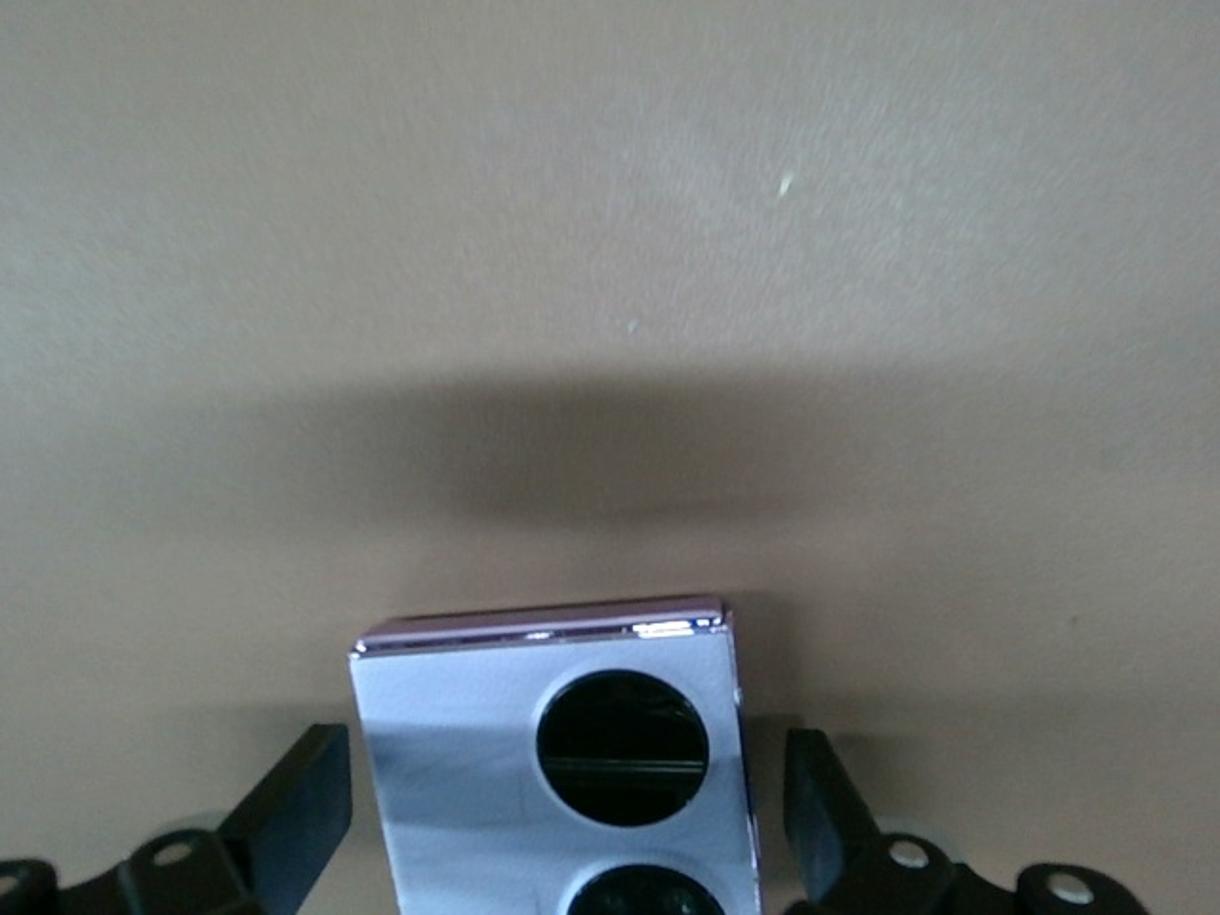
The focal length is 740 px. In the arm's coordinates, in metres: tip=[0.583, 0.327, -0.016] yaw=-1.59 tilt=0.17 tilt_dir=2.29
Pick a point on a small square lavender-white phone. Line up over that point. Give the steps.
Small square lavender-white phone: at (555, 765)
Spot straight below the gripper: (569, 745)
Offset right in the image: about 0.004 m
Offset up in the image: about 0.014 m (as if seen from straight overhead; perspective puts the point's pixel below the landing spot)
Image right, in the arm's axes = (cos(yaw), sin(yaw)) = (cos(-1.59), sin(-1.59)) = (-0.019, -1.000)
Image up, in the arm's axes = (-sin(yaw), cos(yaw)) = (1.000, -0.019)
Move = offset right * image right + offset up * image up = 0.004 * (-0.019, -1.000) + 0.014 * (1.000, -0.019) = (0.014, -0.004) m
Target = tip + move = (0.583, 0.327) + (0.014, -0.004) = (0.597, 0.323) m
Length of the move = sqrt(0.014^2 + (-0.004)^2) = 0.015 m
Lined up to begin with (within 0.02 m)? 0.015 < 0.02, so yes
